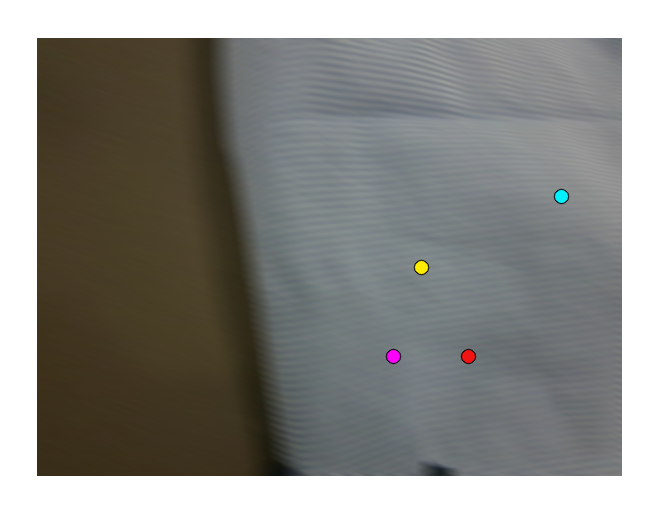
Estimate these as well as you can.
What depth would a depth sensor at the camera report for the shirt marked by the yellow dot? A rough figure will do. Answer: 160 mm
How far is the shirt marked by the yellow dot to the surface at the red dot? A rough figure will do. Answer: 38 mm
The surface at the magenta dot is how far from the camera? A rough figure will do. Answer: 150 mm
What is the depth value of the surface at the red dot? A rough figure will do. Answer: 160 mm
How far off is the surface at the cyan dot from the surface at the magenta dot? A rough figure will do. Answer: 98 mm
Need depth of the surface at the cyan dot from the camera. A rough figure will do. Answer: 176 mm
